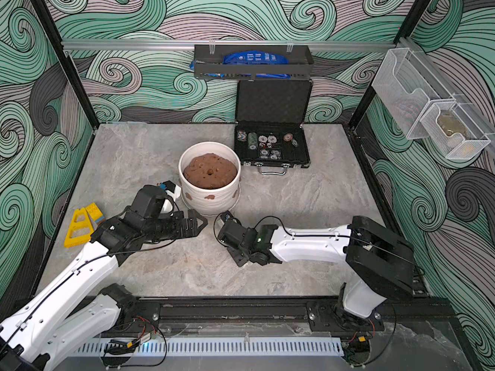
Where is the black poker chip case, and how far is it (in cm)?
(269, 133), 118.5 cm
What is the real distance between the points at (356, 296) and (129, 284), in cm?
60.4
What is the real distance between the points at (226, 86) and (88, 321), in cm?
89.1
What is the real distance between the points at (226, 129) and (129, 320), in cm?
78.8
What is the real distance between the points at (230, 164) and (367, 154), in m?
0.65
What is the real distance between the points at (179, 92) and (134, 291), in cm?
75.1
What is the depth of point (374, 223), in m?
0.48
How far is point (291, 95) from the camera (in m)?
1.11
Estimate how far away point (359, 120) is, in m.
1.23
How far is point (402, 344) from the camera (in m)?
0.71
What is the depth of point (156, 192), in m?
0.60
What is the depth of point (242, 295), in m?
0.79
